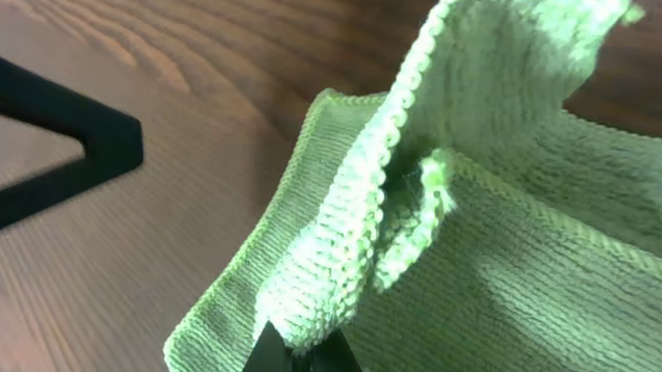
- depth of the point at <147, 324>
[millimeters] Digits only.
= 220
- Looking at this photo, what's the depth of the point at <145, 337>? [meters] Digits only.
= 0.219
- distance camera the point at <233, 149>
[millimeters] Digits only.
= 220
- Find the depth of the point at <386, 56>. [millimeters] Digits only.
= 189
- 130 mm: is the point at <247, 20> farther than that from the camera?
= Yes
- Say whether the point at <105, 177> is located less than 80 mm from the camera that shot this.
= No
